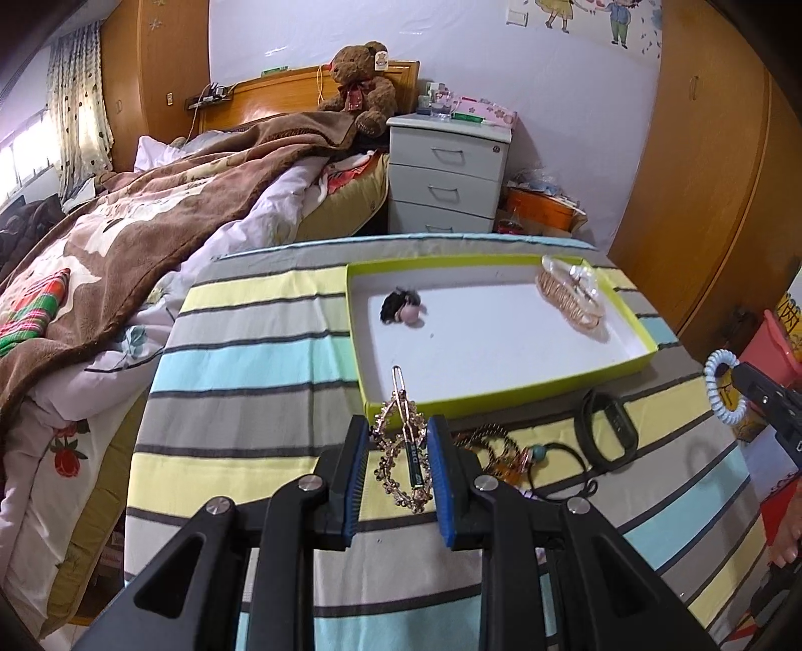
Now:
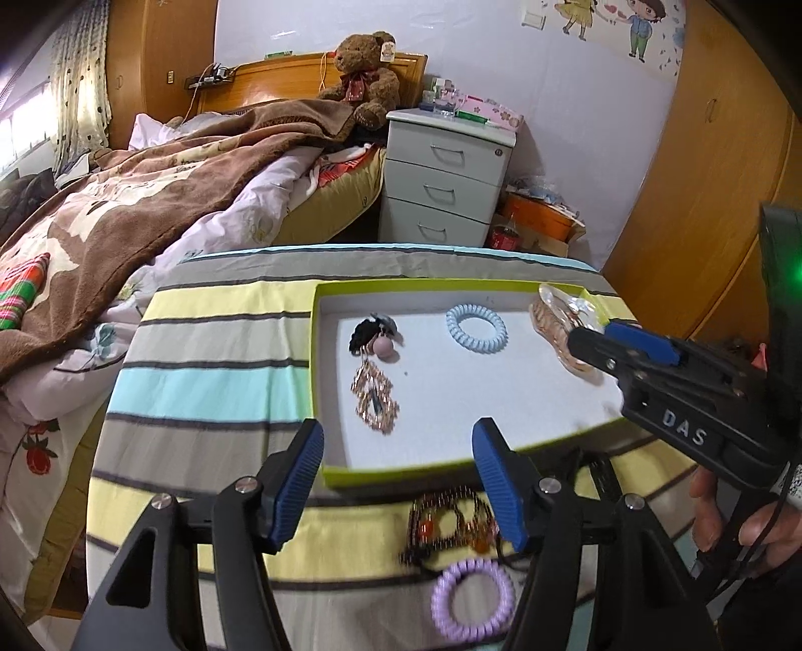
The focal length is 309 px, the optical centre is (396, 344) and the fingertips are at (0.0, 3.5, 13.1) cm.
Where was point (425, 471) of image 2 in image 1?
[458, 409]
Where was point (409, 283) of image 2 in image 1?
[427, 261]
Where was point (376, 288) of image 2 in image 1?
[400, 267]
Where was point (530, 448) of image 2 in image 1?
[549, 384]
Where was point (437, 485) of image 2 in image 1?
[470, 425]
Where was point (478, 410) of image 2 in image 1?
[499, 361]
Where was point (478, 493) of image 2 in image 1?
[506, 430]
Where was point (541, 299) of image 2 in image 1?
[544, 268]
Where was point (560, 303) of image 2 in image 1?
[562, 273]
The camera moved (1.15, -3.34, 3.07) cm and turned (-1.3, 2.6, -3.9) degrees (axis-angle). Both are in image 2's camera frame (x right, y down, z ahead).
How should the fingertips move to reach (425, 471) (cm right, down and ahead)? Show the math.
In image 1: (458, 409)
Lens distortion: too large to triangulate
Depth by eye: about 16.4 cm
Right of the camera: about 1.7 cm
Down from the camera: about 7.2 cm
From the fingertips = (right, down, depth) - fingertips = (1.7, 7.2, 16.4) - (0.0, 3.5, 13.1) = (1.7, 3.7, 3.3) cm
Between the fingers? no
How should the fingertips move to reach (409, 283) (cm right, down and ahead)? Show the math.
In image 1: (427, 261)
Lens distortion: too large to triangulate
Depth by eye: about 25.5 cm
Right of the camera = (x - centre x) * depth / focal length = (409 - 396) * 25.5 / 309 = 1.1 cm
Down from the camera = (y - centre y) * depth / focal length = (283 - 344) * 25.5 / 309 = -5.0 cm
From the fingertips = (right, down, depth) - fingertips = (1.1, -5.0, 25.5) - (0.0, 3.5, 13.1) = (1.1, -8.5, 12.4) cm
Between the fingers? no
